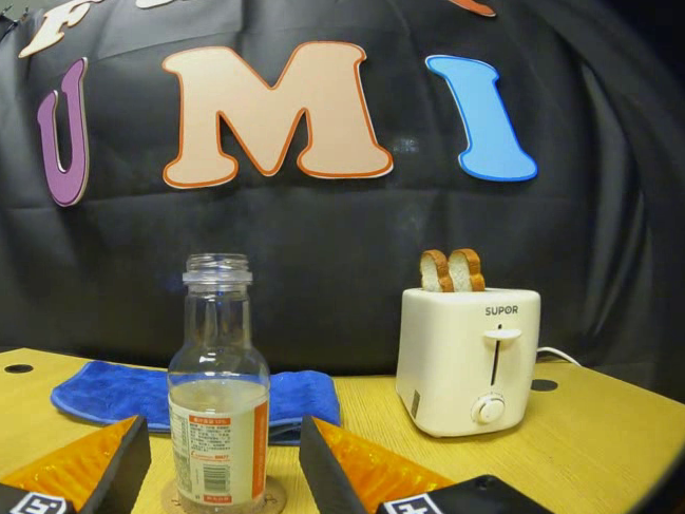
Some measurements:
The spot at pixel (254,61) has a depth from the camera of 505 mm.
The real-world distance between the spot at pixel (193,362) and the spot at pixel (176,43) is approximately 692 mm.
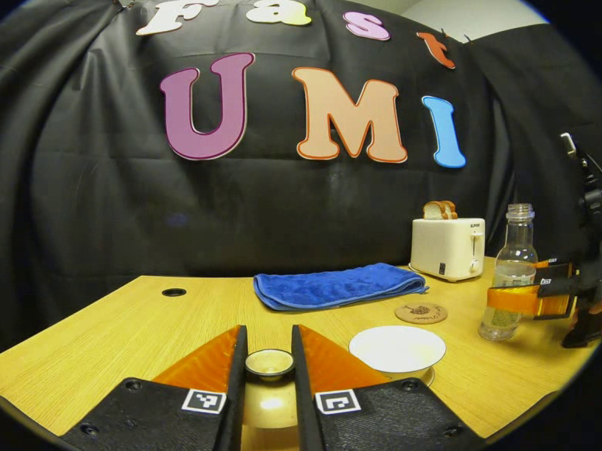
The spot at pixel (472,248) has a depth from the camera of 477 mm.
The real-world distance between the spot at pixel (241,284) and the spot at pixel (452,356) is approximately 464 mm.
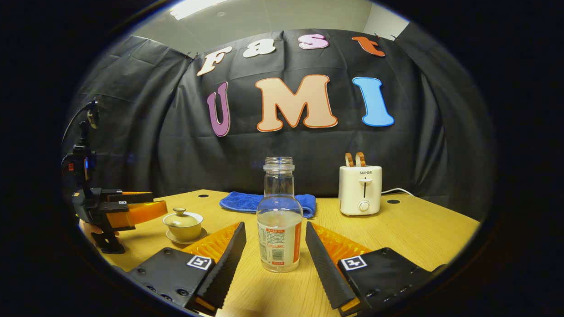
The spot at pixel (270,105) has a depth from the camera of 651 mm.
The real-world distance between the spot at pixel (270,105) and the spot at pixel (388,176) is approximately 674 mm.
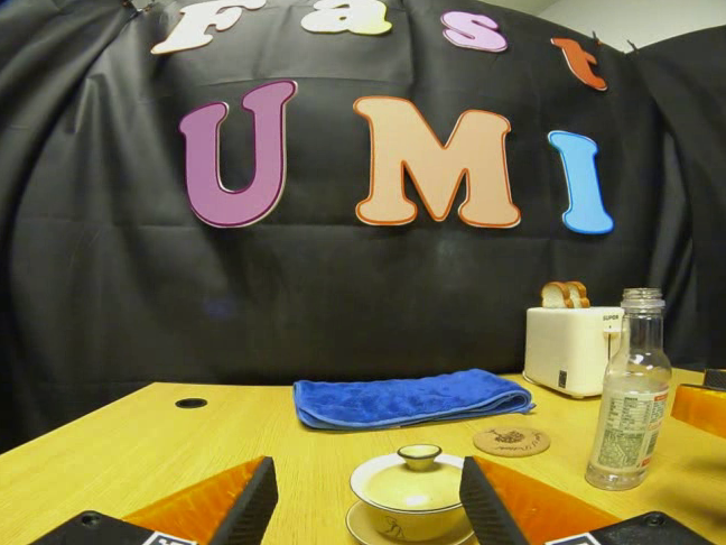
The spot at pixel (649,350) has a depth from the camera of 209 mm.
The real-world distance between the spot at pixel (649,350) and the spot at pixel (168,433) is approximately 517 mm.
